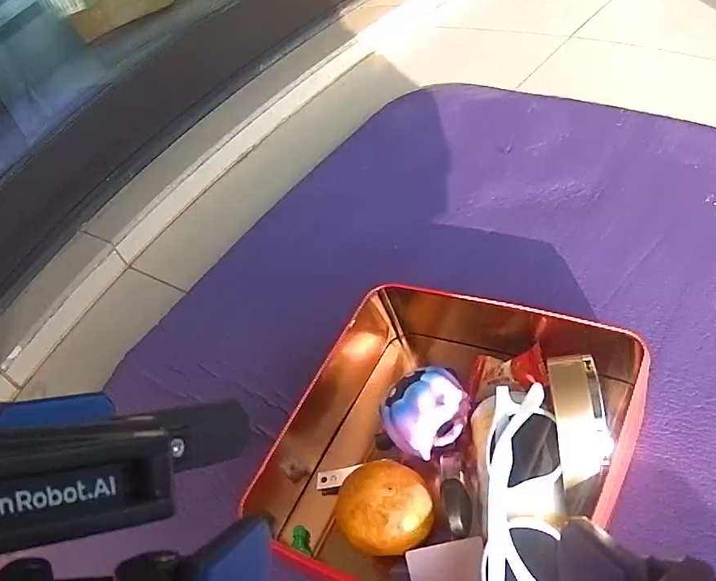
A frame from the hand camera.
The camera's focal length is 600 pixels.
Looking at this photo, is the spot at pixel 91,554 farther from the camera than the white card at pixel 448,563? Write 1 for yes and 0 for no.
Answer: 1
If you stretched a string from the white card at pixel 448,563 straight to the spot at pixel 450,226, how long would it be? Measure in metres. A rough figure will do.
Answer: 0.31 metres.
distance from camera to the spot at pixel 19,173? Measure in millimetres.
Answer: 645 millimetres.
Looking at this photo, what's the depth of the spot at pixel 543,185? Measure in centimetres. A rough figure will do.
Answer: 52 centimetres.
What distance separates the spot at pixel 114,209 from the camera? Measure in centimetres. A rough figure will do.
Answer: 73 centimetres.
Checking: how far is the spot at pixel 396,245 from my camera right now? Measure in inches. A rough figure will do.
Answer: 21 inches.
